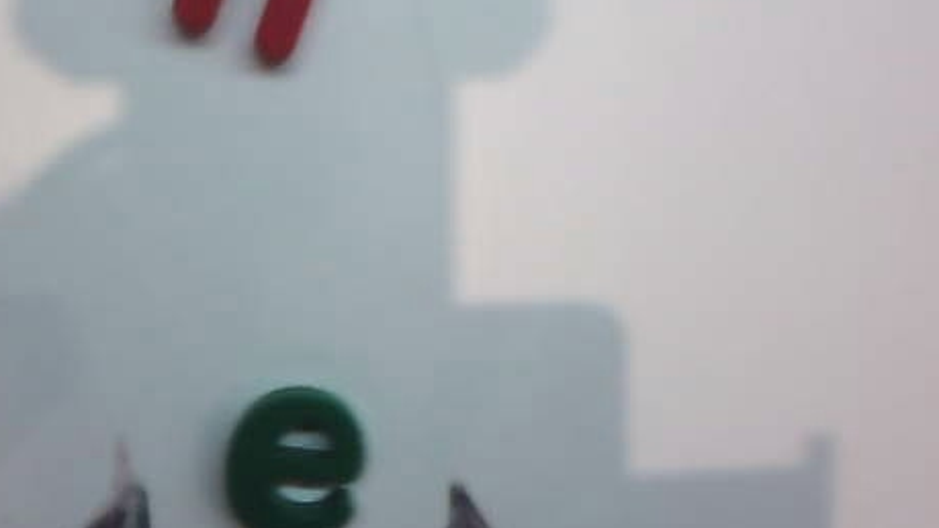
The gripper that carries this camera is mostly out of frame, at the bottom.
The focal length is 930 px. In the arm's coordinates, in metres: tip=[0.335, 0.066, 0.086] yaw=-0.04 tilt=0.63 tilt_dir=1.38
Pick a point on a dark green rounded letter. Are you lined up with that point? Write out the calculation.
Dark green rounded letter: at (266, 465)
Spot straight below the gripper: (290, 401)
Gap right in the image ≈ -0.004 m
Gap up in the image ≈ -0.010 m
Image right, in the arm's axes = (cos(yaw), sin(yaw)) = (cos(-0.04), sin(-0.04)) = (0.999, -0.040)
Image up, in the arm's axes = (-sin(yaw), cos(yaw)) = (0.040, 0.999)
Move = gap right × image right + gap up × image up = -0.004 × (0.999, -0.040) + (-0.010) × (0.040, 0.999) = (-0.004, -0.010) m
Goal = tip + move = (0.335, 0.066) + (-0.004, -0.010) = (0.331, 0.056) m
Length of the move = √((-0.004)² + (-0.010)²) = 0.011 m
Lined up (within 0.02 m)? 0.011 < 0.02, so yes
